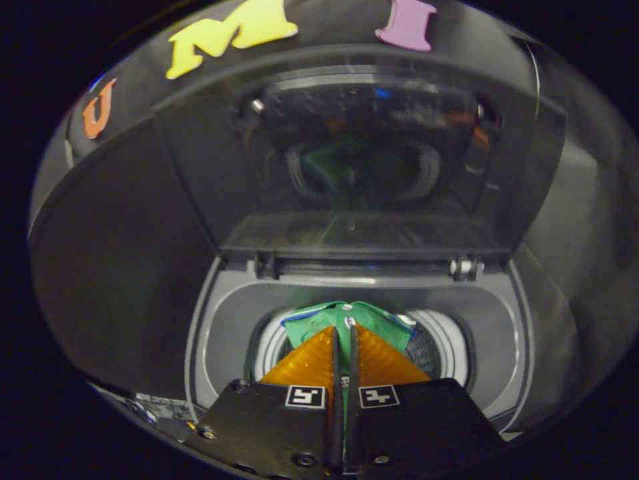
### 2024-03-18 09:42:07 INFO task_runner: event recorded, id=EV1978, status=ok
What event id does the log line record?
The event id is EV1978.

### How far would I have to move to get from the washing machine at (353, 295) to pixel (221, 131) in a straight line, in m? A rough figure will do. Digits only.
0.21

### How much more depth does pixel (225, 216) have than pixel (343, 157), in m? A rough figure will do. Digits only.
0.06

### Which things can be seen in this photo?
A top-loading machine with its lid open, green fabric, a black gripper with orange fingers, and colourful letters are in view.

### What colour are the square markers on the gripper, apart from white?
Black

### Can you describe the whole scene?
A gripper with orange fingers reaches toward the opening of a grey machine whose dark lid is raised. Green fabric is at the opening, between and behind the fingers. Colourful letters sit on a dark surface above.

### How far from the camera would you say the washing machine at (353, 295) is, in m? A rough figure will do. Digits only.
0.21

